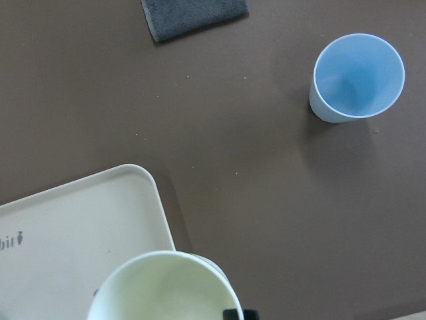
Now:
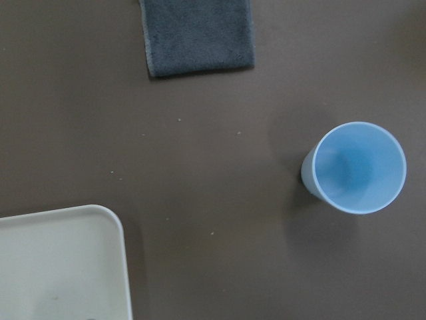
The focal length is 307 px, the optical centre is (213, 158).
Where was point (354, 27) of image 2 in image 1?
out of view
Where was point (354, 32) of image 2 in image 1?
out of view
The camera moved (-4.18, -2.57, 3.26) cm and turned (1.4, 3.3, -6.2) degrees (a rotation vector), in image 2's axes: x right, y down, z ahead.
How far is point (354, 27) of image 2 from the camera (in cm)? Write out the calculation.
In image 1: out of view, so can't triangulate
Depth ≈ 34.2 cm
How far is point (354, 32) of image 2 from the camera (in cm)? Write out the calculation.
In image 1: out of view, so can't triangulate
Depth ≈ 34.2 cm
